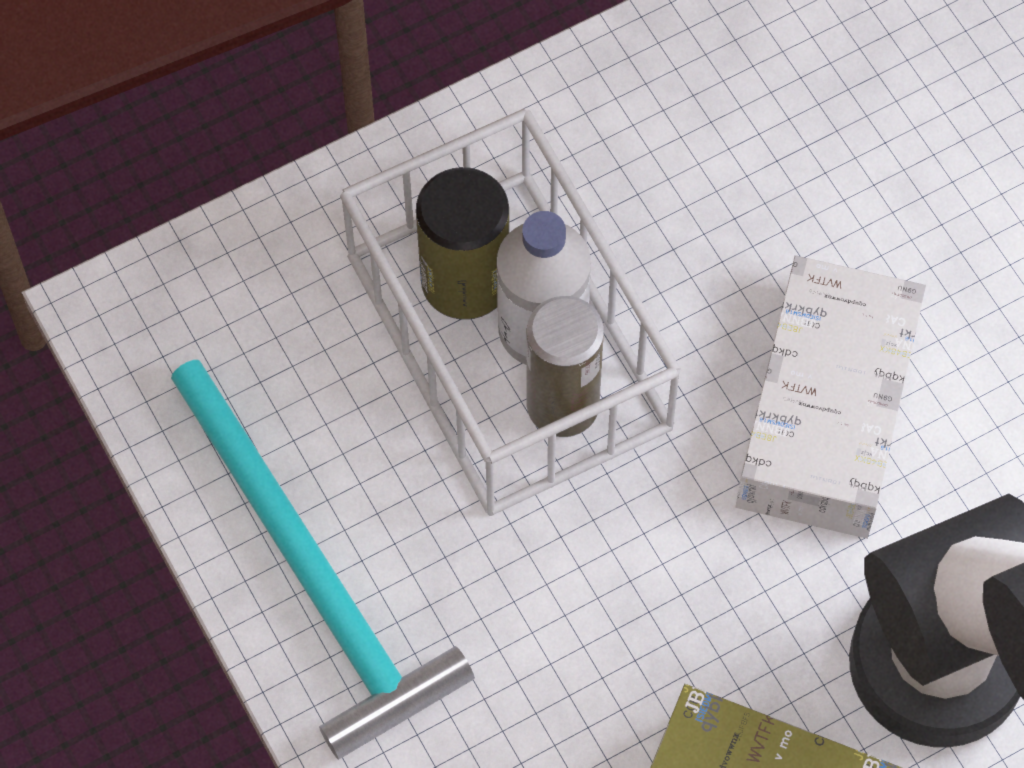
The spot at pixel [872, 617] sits 2.1 metres from the camera.
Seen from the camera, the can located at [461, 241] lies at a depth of 2.1 metres.
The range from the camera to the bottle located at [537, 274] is 2.1 metres.
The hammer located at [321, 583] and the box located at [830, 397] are 0.4 metres apart.
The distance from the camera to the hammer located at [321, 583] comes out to 2.1 metres.
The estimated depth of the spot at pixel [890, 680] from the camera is 2.0 metres.
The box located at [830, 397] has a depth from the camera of 2.1 metres.
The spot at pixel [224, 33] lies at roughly 2.7 metres from the camera.
